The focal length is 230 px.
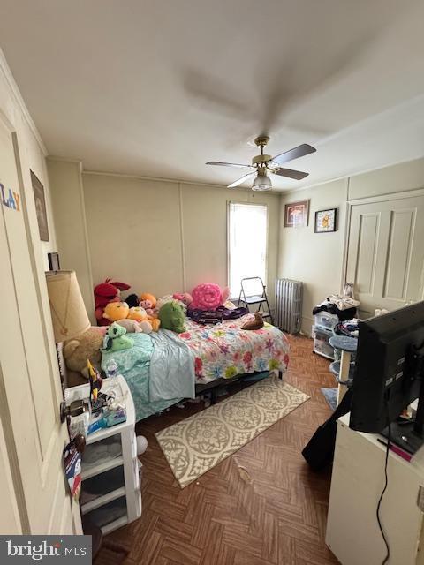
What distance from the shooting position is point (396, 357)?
2.80 ft

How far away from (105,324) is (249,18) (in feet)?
8.92

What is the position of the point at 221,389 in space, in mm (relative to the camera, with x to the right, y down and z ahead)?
(98, 1137, 2453)

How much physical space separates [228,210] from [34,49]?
115 inches

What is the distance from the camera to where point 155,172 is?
2.92 meters

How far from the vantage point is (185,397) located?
210 cm

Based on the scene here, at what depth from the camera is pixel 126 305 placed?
2.78 m

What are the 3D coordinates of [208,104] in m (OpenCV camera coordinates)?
(-0.03, -1.13, 1.47)

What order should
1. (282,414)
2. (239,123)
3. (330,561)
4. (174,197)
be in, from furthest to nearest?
(174,197) > (282,414) > (239,123) > (330,561)

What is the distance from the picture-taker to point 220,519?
137cm

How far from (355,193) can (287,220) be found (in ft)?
3.86

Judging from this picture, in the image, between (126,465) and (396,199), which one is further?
(396,199)

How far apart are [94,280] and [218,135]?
2.21 meters

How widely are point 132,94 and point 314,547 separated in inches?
108

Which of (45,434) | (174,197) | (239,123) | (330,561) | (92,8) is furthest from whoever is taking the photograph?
(174,197)

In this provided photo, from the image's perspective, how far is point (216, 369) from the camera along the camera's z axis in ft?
7.34

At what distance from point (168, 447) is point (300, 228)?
11.5 ft

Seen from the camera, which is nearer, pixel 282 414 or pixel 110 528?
pixel 110 528

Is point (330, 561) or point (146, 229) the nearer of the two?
point (330, 561)

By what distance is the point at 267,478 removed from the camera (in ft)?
5.26

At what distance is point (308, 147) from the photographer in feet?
4.97

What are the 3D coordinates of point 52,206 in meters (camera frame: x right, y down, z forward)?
(-1.62, -0.78, 2.36)

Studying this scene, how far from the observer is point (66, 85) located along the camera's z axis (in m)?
1.29
